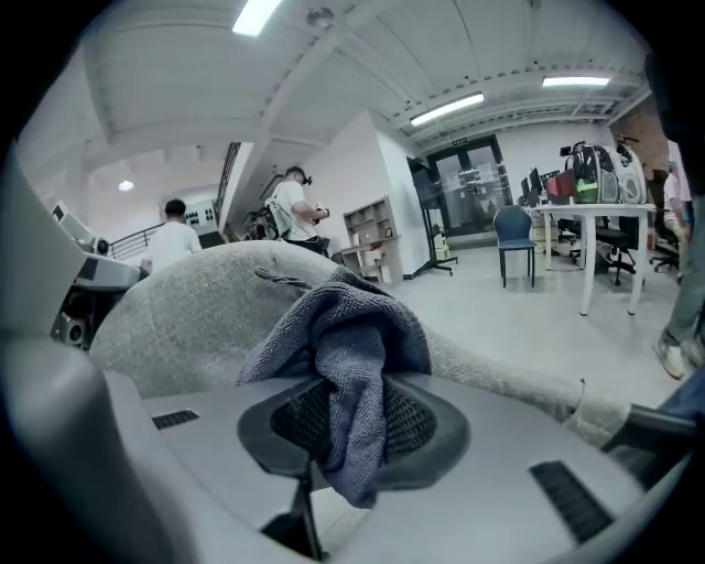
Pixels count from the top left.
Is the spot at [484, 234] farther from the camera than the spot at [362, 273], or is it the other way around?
The spot at [484, 234].
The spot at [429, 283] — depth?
2.28 metres.
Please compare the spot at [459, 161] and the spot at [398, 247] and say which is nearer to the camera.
The spot at [398, 247].
